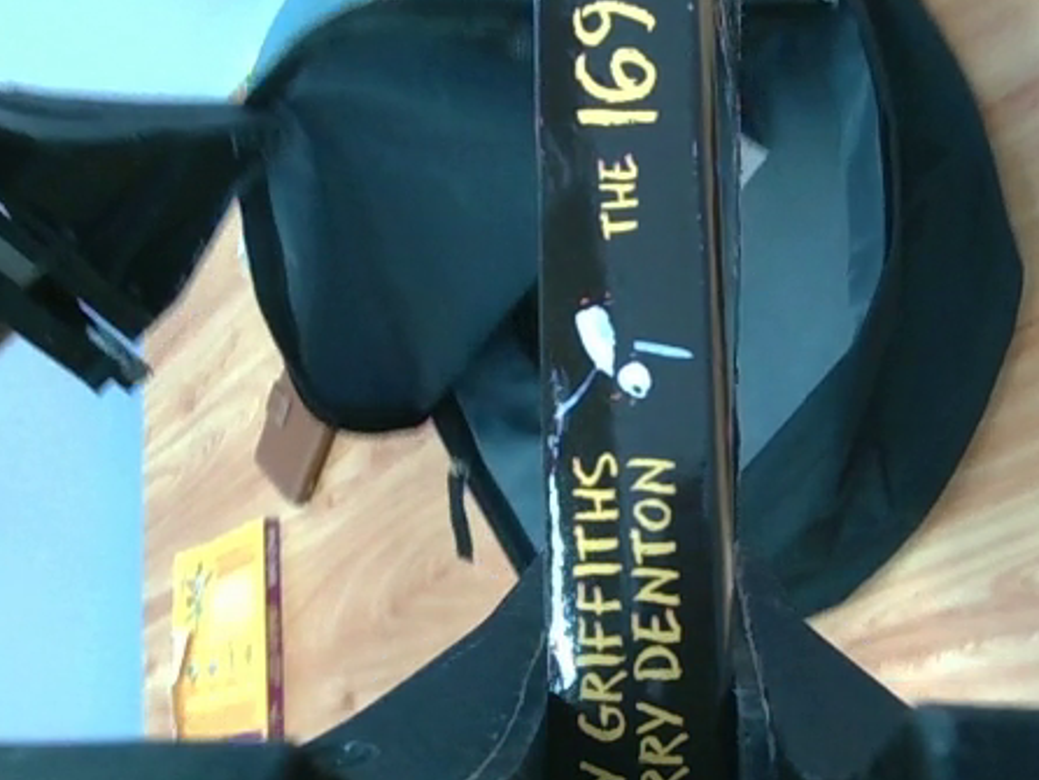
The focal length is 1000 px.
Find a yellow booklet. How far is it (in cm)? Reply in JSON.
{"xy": [224, 634], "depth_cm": 76.1}
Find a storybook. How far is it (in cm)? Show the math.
Position in the image: (637, 250)
Edges: (547, 436), (735, 434)
Size in pixels = sqrt((735 - 547)**2 + (436 - 434)**2) = 188 px
Real size ~ 1.8 cm
Distance = focal length * real size / size in pixels = 1000 * 1.8 / 188 = 9.6 cm
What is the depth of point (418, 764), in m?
0.072
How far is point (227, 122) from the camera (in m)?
0.309
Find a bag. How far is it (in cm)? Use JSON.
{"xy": [930, 296], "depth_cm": 35.4}
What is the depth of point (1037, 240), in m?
0.375
